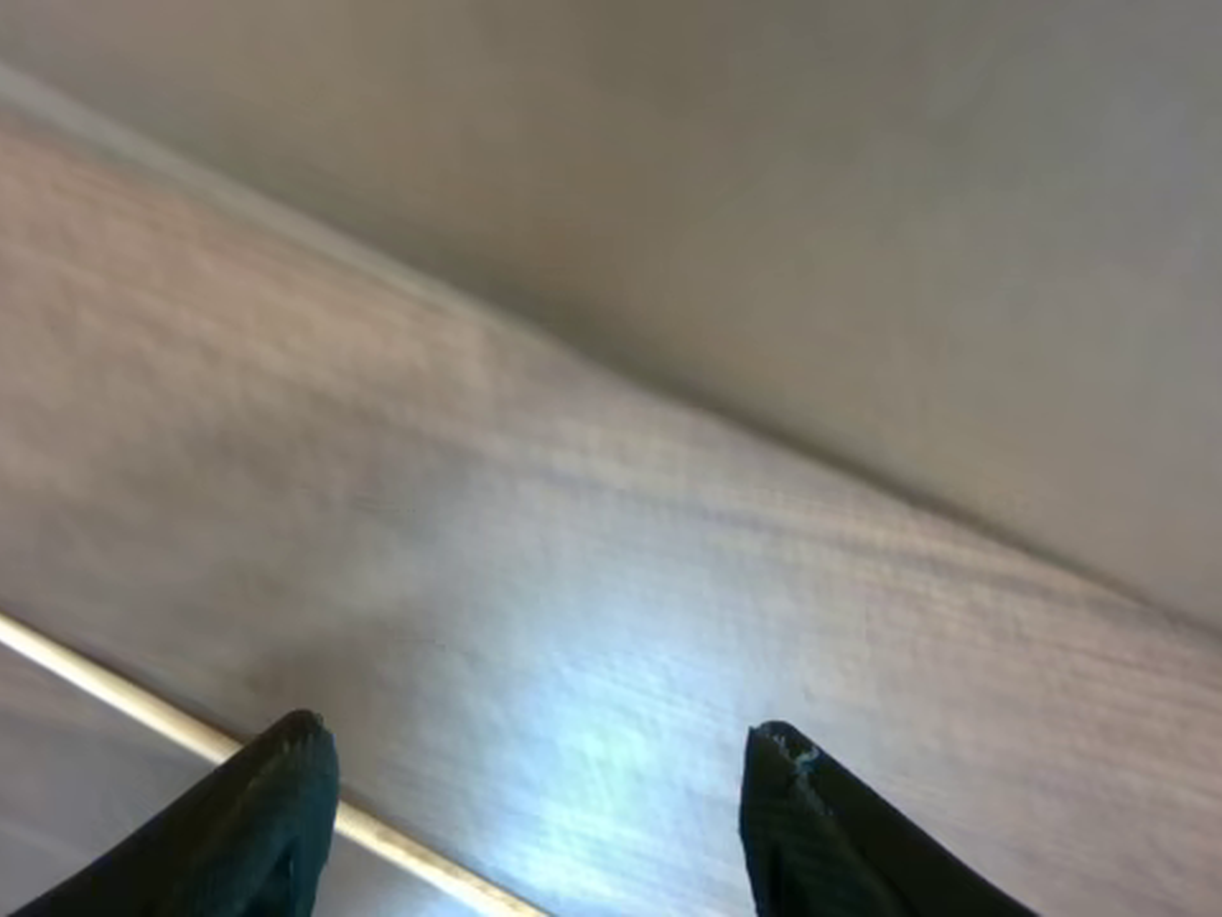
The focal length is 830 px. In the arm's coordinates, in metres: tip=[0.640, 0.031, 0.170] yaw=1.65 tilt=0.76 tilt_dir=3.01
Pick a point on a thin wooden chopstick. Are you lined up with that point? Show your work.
Thin wooden chopstick: pixel (67, 663)
Where the gripper would land, going straight down: (427, 718)
Error right in the picture ≈ -0.106 m
Error up in the picture ≈ 0.014 m
Picture right, in the arm's axes = (cos(yaw), sin(yaw)) = (cos(1.65), sin(1.65)) = (-0.079, 0.997)
Picture up, in the arm's axes = (-sin(yaw), cos(yaw)) = (-0.997, -0.079)
Move = error right × picture right + error up × picture up = -0.106 × (-0.079, 0.997) + 0.014 × (-0.997, -0.079) = (-0.006, -0.107) m
Goal = tip + move = (0.640, 0.031) + (-0.006, -0.107) = (0.634, -0.076) m
Distance to move = √((-0.006)² + (-0.107)²) = 0.107 m
Lined up (within 0.02 m)? 0.107 ≥ 0.02, so no
